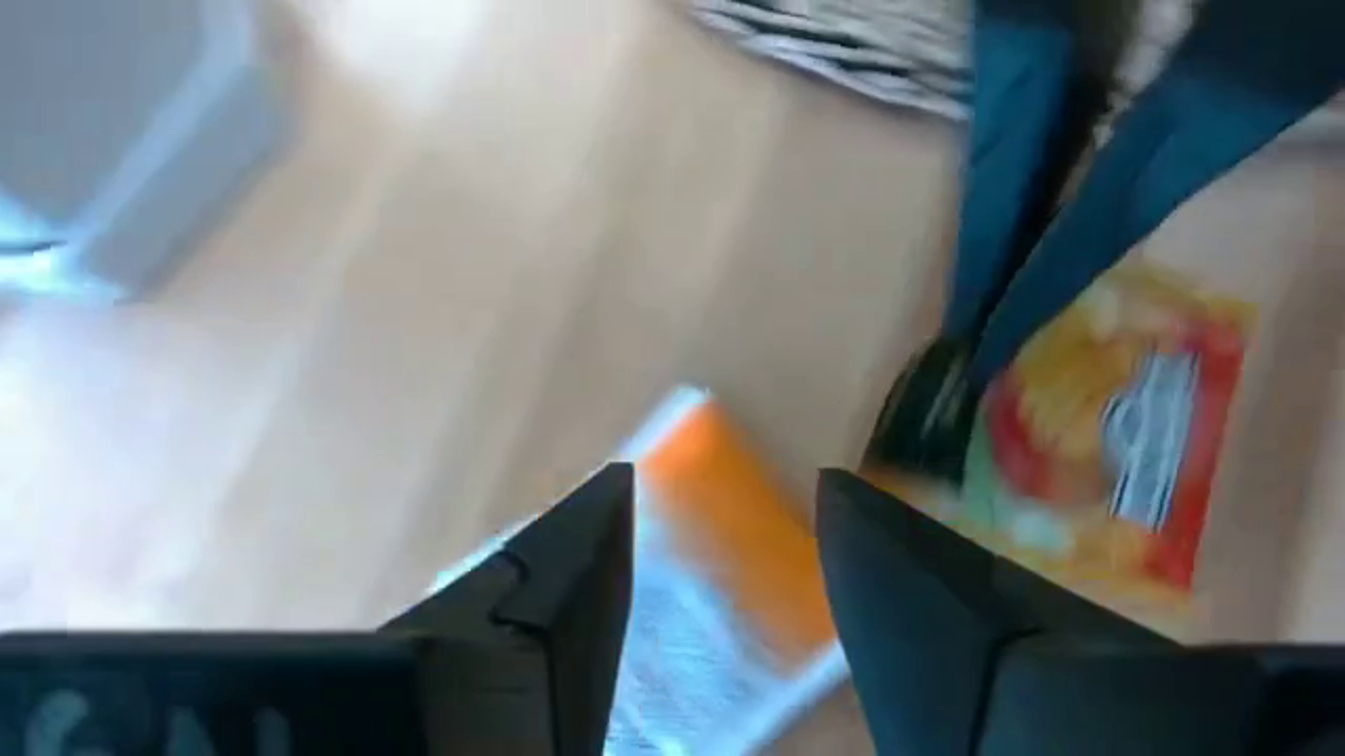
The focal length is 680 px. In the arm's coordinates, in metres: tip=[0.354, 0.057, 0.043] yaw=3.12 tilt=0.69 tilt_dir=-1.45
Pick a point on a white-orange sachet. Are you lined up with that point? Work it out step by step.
White-orange sachet: pixel (726, 551)
Where the gripper would land if it went straight down: (745, 526)
Gap right in the picture ≈ -0.005 m
Gap up in the picture ≈ -0.004 m
Picture right, in the arm's axes = (cos(yaw), sin(yaw)) = (cos(3.12), sin(3.12)) = (-1.000, 0.022)
Picture up, in the arm's axes = (-sin(yaw), cos(yaw)) = (-0.022, -1.000)
Move = gap right × picture right + gap up × picture up = -0.005 × (-1.000, 0.022) + (-0.004) × (-0.022, -1.000) = (0.005, 0.004) m
Target = tip + move = (0.354, 0.057) + (0.005, 0.004) = (0.359, 0.061) m
Length of the move = √(0.005² + 0.004²) = 0.006 m
Lined up (within 0.02 m)? 0.006 < 0.02, so yes
